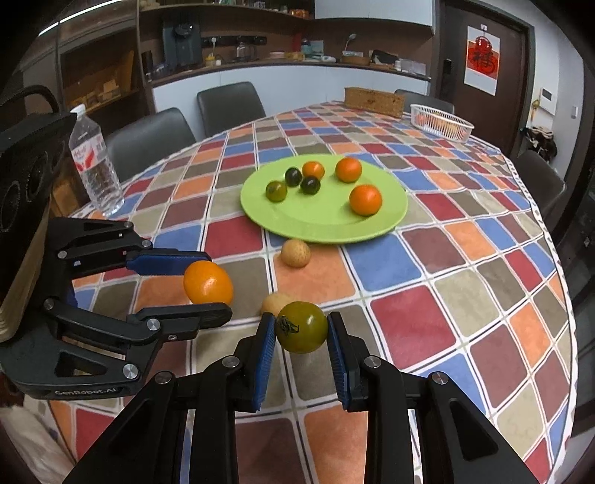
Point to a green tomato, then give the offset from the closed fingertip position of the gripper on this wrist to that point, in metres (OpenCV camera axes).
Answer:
(302, 327), offset (0.000, -0.004, -0.026)

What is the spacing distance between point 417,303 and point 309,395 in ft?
0.411

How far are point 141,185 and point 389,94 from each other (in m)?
0.968

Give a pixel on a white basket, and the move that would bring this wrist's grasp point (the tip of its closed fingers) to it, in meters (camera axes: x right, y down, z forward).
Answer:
[441,122], offset (0.469, -0.487, 0.438)

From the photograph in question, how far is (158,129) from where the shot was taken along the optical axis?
0.685 m

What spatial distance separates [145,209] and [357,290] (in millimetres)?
352

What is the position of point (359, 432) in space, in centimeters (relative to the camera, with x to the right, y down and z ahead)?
(4.0, 12.0, 12.0)

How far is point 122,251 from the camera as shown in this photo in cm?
11.3

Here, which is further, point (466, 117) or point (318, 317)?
point (466, 117)

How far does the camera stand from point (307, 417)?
13.0cm

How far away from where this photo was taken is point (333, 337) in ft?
0.310

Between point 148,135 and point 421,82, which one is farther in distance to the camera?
point 421,82

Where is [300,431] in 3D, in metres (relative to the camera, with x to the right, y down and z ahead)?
(-0.001, 0.118, 0.122)

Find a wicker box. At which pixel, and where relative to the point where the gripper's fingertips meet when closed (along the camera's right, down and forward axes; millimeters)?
[374,101], offset (302, -677, 630)

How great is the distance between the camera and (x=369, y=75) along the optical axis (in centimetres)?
142.5

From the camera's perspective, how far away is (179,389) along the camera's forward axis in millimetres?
63

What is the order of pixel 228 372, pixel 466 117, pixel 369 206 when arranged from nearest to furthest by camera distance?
pixel 228 372, pixel 369 206, pixel 466 117

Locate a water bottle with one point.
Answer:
(95, 160)

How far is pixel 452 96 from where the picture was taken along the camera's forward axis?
4.626 feet

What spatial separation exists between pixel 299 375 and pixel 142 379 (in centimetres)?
11.1

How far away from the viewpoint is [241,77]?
98.6 cm
